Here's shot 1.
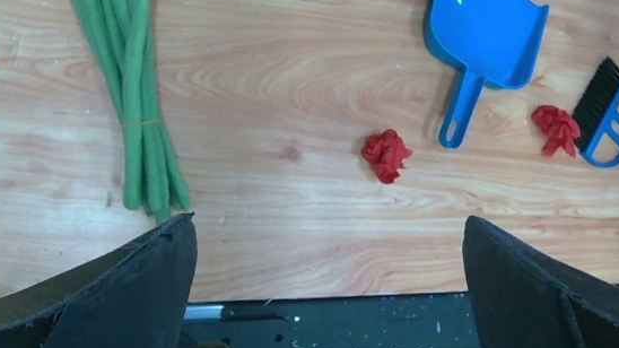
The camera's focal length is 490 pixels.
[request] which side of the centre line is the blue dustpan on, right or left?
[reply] Right.
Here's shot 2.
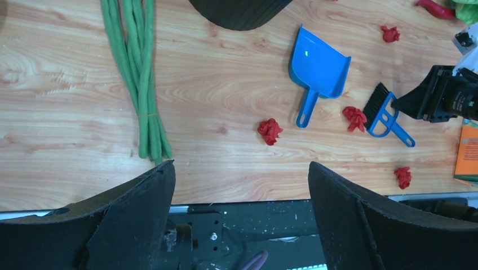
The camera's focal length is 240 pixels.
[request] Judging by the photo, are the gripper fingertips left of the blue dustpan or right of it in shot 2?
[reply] Left.
